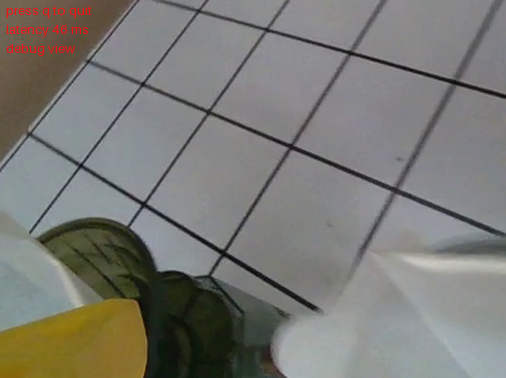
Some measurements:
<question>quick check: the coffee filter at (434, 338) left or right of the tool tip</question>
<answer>Right</answer>
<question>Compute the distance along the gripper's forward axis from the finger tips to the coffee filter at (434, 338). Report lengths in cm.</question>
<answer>Around 5.4cm</answer>
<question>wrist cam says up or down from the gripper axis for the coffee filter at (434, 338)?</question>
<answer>Down</answer>
